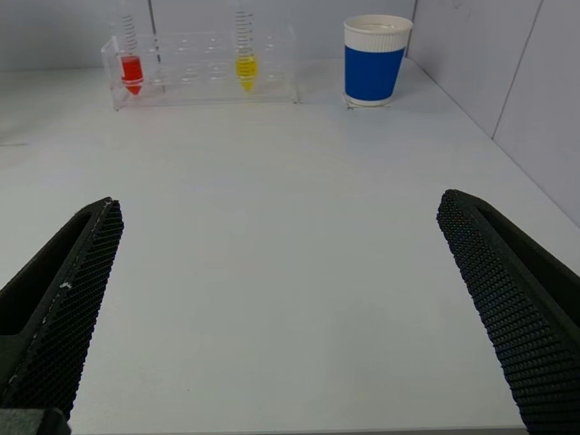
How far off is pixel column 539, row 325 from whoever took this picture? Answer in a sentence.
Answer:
Pixel column 539, row 325 sits about 3.4 in away.
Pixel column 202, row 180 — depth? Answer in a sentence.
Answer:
I'd estimate 15.5 in.
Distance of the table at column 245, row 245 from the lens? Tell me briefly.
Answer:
Estimated at 12.7 in.
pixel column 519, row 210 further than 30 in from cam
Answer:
no
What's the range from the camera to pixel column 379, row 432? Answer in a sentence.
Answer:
I'd say 8.4 in.
